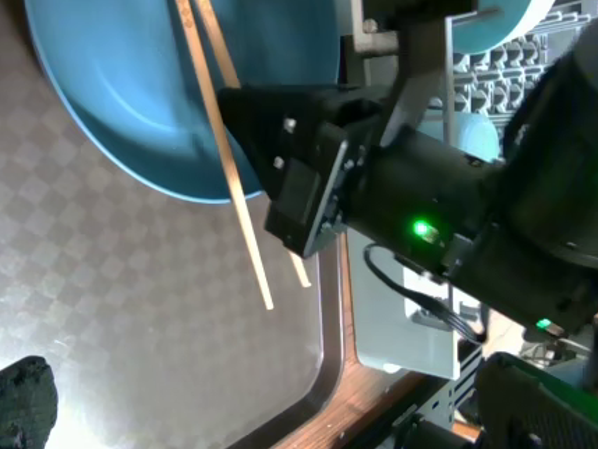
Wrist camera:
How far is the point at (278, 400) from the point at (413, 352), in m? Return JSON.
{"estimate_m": 0.129}
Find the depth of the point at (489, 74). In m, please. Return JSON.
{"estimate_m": 0.576}
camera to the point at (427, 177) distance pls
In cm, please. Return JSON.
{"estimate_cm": 19.5}
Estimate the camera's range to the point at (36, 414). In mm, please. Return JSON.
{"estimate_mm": 88}
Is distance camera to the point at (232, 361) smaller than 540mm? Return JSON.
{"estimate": true}
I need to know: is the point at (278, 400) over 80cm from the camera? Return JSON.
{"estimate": false}
